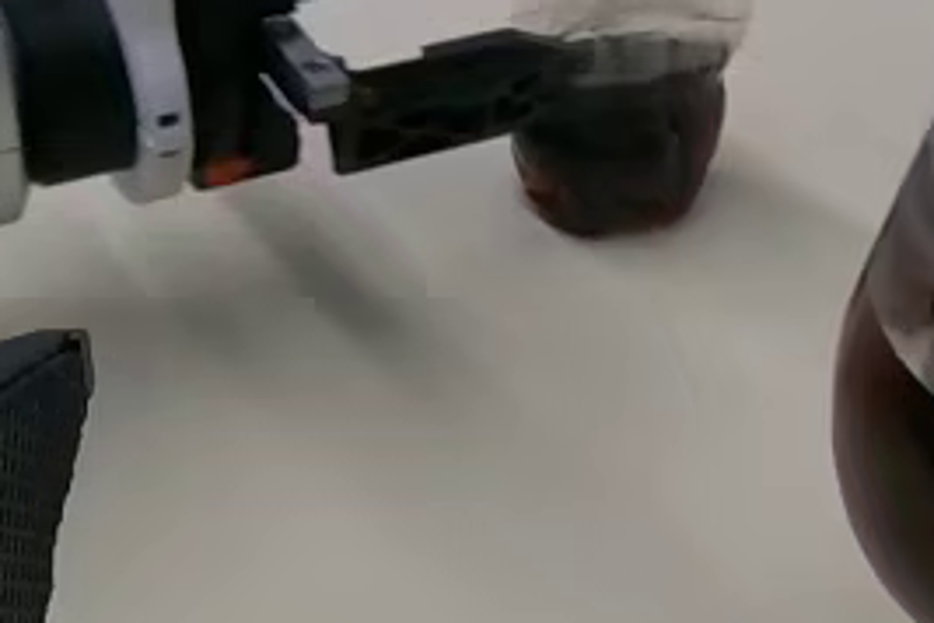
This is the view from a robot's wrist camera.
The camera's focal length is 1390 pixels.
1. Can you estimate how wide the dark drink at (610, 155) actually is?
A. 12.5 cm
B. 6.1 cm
B. 6.1 cm
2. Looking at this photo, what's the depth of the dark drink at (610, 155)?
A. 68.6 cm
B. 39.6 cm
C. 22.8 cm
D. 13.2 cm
B. 39.6 cm
